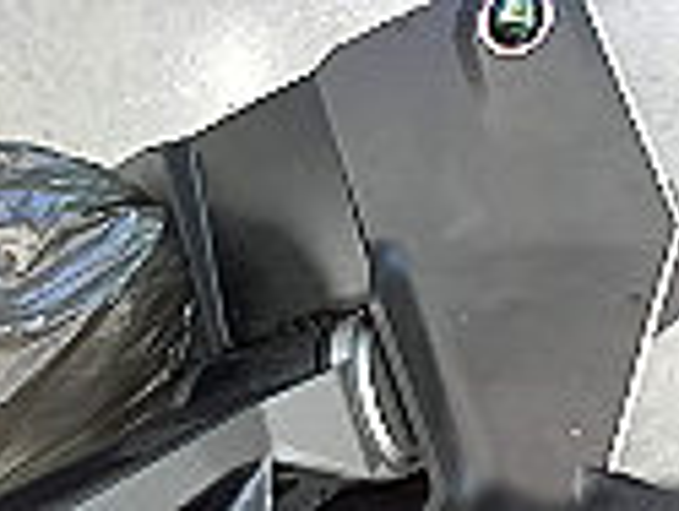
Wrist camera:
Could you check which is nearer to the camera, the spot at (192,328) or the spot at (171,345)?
spot at (171,345)

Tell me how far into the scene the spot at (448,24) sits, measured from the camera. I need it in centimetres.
41.2

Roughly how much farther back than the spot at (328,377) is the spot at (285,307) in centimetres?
13.7

